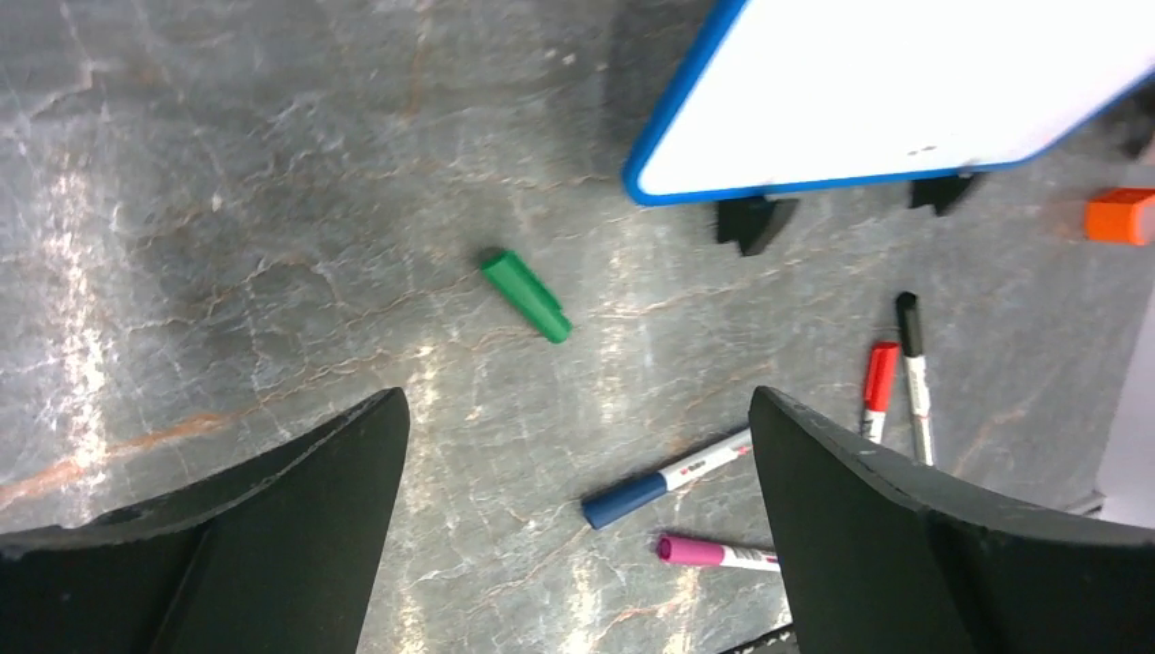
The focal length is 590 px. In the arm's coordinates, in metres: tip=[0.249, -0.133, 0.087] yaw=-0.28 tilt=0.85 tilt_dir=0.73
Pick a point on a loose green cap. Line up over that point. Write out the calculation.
Loose green cap: at (526, 293)
Going straight down, the gripper lands at: (472, 347)
Error right in the picture ≈ 0.016 m
Error up in the picture ≈ 0.019 m
Picture right, in the arm's axes = (cos(yaw), sin(yaw)) = (cos(-0.28), sin(-0.28)) = (0.961, -0.276)
Picture up, in the arm's axes = (-sin(yaw), cos(yaw)) = (0.276, 0.961)
Move = error right * picture right + error up * picture up = 0.016 * (0.961, -0.276) + 0.019 * (0.276, 0.961) = (0.021, 0.014) m
Goal = tip + move = (0.249, -0.133) + (0.021, 0.014) = (0.270, -0.119) m
Length of the move = sqrt(0.021^2 + 0.014^2) = 0.025 m
Lined up before moving (within 0.02 m)? 0.025 >= 0.02, so no
